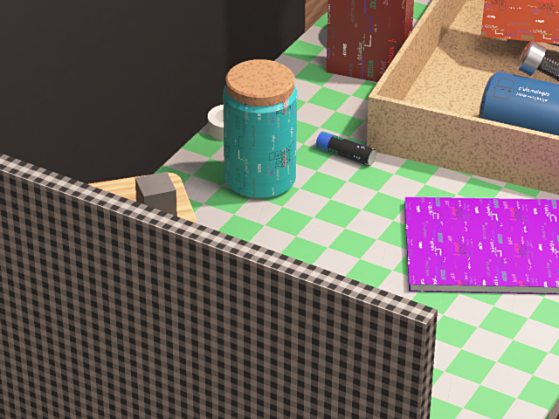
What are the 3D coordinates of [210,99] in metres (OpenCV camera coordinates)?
(-0.105, -0.169, 2.973)

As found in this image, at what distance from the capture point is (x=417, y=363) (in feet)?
4.890

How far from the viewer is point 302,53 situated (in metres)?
2.449

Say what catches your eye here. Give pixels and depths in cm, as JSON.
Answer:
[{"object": "battery", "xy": [346, 148], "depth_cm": 225.3}, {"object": "jar", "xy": [259, 128], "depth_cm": 213.8}]

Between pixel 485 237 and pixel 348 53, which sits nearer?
pixel 485 237

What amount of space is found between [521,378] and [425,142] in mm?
382

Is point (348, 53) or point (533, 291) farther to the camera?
point (348, 53)

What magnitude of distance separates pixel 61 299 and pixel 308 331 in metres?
0.252

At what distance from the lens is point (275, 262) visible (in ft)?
4.994

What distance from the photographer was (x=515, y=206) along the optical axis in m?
2.176

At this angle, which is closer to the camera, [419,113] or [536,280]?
[536,280]

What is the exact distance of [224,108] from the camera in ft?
7.071

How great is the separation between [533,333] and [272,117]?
0.374 metres

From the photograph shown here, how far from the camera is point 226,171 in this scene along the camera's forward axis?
7.227 feet

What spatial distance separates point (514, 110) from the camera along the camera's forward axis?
2.239 m

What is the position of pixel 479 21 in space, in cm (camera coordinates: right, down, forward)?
(25.9, -24.4, 250.9)

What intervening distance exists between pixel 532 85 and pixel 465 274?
289mm

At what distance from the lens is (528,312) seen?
2045mm
